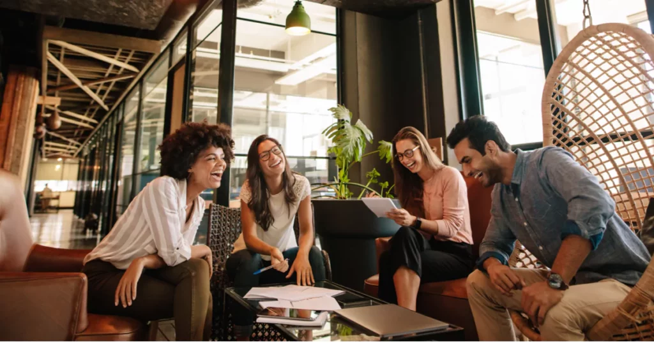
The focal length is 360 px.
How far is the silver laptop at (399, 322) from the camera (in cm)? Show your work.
Edge pixels: (335, 311), (448, 327)
Actual size ≈ 32.5 cm
Size in pixels = √((448 − 335)² + (327 − 311)²) = 114 px
Depth = focal length × actual size ÷ size in pixels = 360 × 32.5 ÷ 114 = 102.6 cm
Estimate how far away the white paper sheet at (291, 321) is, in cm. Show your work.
Edge pixels: (256, 322), (327, 317)
Actual size ≈ 20.3 cm
Size in pixels = √((327 − 256)² + (322 − 317)²) = 71 px
Depth = focal length × actual size ÷ size in pixels = 360 × 20.3 ÷ 71 = 102.9 cm
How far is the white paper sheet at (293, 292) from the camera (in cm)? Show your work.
Edge pixels: (246, 293), (343, 292)
Actual size ≈ 36.7 cm
Size in pixels = √((343 − 246)² + (293 − 292)²) = 97 px
Depth = focal length × actual size ÷ size in pixels = 360 × 36.7 ÷ 97 = 136.2 cm
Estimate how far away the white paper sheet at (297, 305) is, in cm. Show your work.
Edge pixels: (259, 303), (338, 303)
Actual size ≈ 26.5 cm
Size in pixels = 338 − 259 = 79 px
Depth = focal length × actual size ÷ size in pixels = 360 × 26.5 ÷ 79 = 120.8 cm
